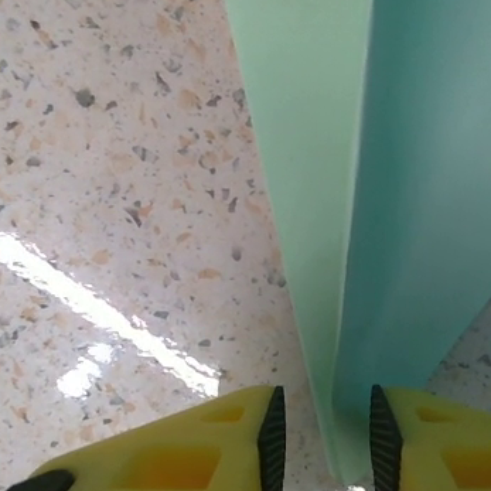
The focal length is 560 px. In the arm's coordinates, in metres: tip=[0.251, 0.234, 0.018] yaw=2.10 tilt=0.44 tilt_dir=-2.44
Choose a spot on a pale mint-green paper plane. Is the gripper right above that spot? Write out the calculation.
Pale mint-green paper plane: at (449, 53)
Spot straight below the gripper: (332, 391)
Offset right in the picture ≈ 0.021 m
Offset up in the picture ≈ 0.062 m
Picture right, in the arm's axes = (cos(yaw), sin(yaw)) = (cos(2.10), sin(2.10)) = (-0.505, 0.863)
Picture up, in the arm's axes = (-sin(yaw), cos(yaw)) = (-0.863, -0.505)
Move = offset right × picture right + offset up × picture up = 0.021 × (-0.505, 0.863) + 0.062 × (-0.863, -0.505) = (-0.064, -0.013) m
Target = tip + move = (0.251, 0.234) + (-0.064, -0.013) = (0.187, 0.221) m
Length of the move = √((-0.064)² + (-0.013)²) = 0.065 m
Lined up (within 0.02 m)? 0.065 ≥ 0.02, so no
